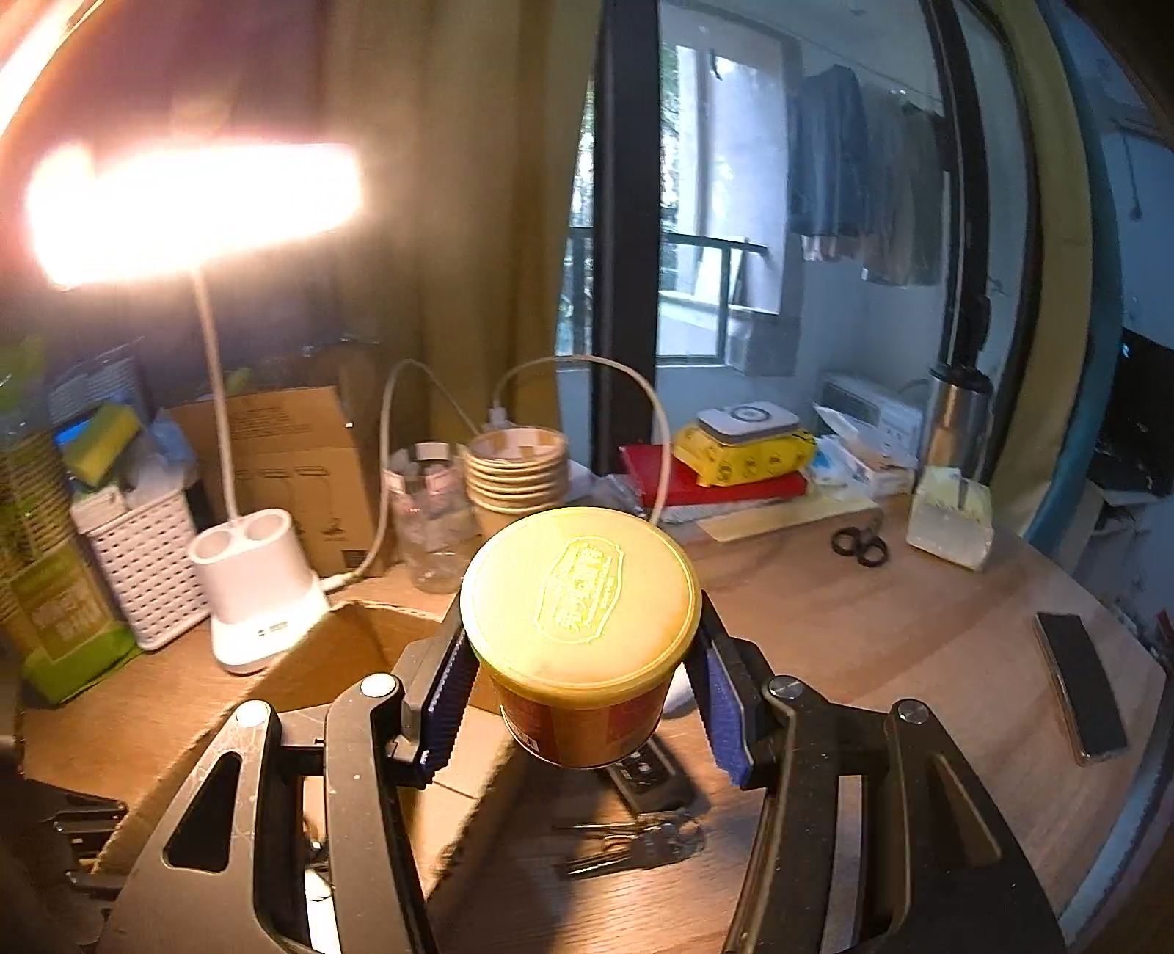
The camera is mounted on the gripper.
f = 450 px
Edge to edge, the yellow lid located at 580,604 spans 5.4 cm.
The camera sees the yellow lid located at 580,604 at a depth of 9.9 cm.
